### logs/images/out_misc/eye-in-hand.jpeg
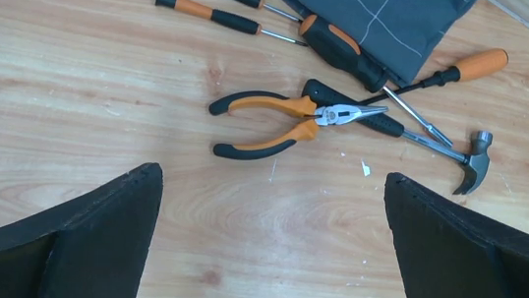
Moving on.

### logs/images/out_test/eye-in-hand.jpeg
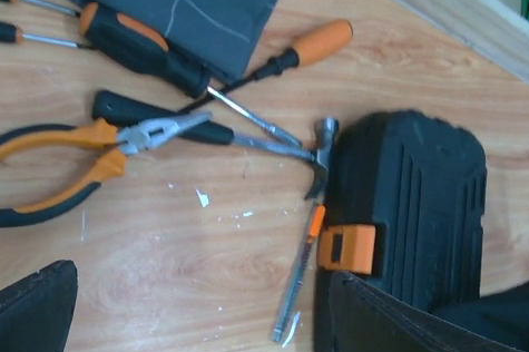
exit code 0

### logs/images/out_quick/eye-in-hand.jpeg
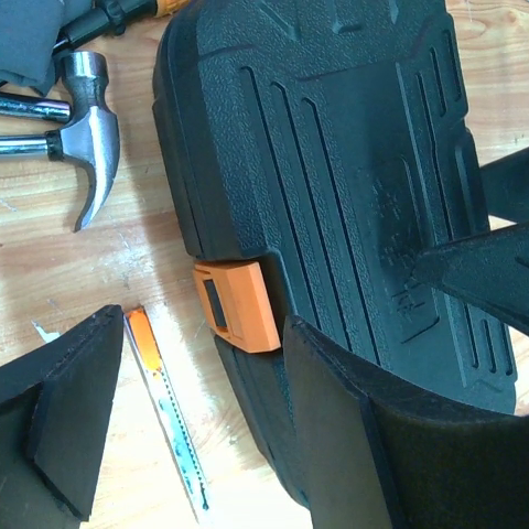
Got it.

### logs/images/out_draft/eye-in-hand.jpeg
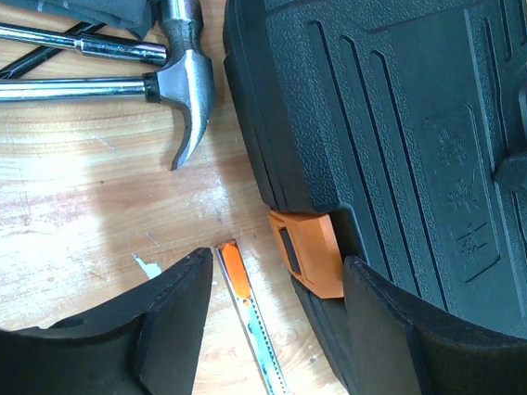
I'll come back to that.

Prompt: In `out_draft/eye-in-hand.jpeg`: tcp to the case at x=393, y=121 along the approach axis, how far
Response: I'd say 3.9 cm.

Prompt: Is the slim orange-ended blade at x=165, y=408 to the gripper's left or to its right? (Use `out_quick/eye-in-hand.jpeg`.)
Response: I'd say left.

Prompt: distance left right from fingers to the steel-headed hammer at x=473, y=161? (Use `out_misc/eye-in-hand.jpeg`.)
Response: It's 20.3 cm to the right.

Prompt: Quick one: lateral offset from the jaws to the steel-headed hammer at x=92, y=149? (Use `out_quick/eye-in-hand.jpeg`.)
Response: 4.7 cm to the left, roughly.

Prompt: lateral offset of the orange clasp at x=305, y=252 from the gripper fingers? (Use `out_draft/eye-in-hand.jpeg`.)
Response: Estimate: 1.1 cm to the right.

